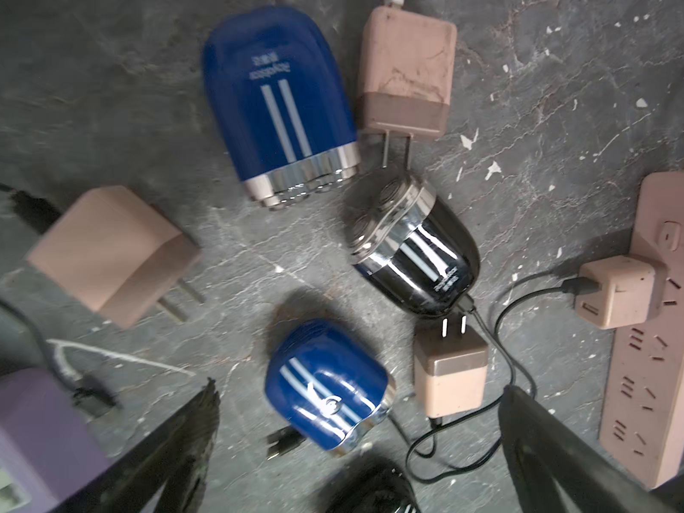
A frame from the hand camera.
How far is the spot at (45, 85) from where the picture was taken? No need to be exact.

Somewhere near 5 inches.

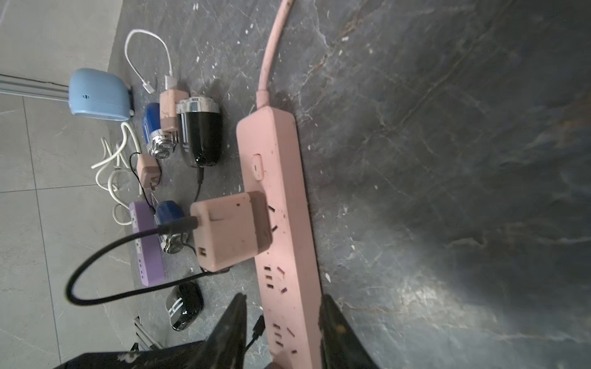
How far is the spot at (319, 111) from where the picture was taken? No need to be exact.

Somewhere near 6 inches.

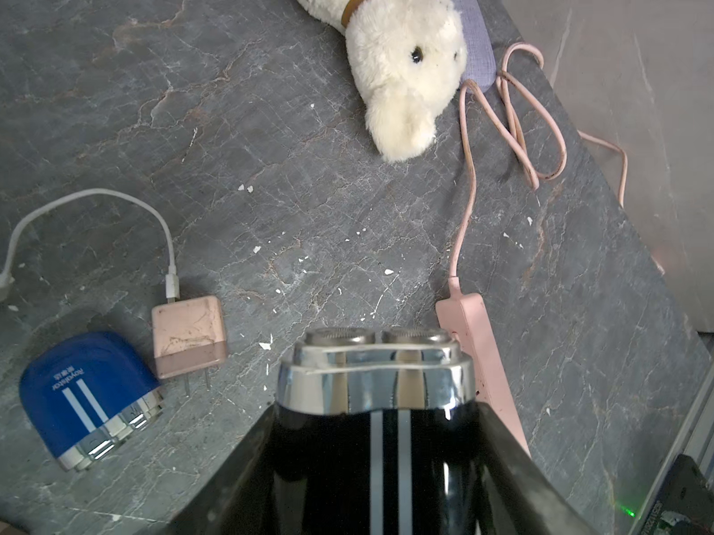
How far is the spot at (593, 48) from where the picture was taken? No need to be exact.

Somewhere near 16 inches.

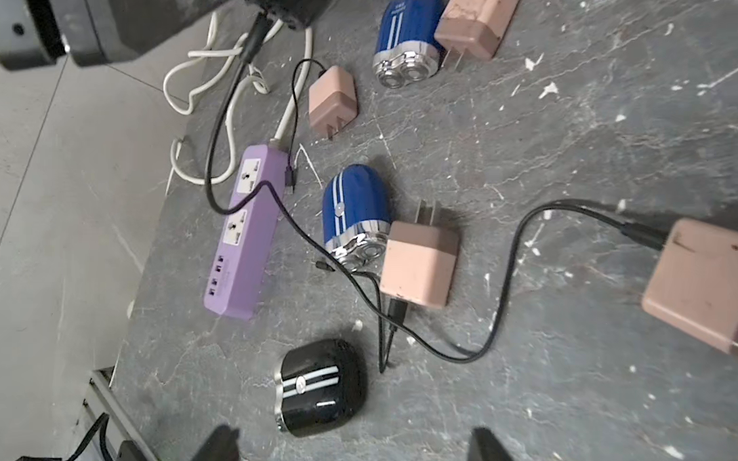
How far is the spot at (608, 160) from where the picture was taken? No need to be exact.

Somewhere near 10 inches.

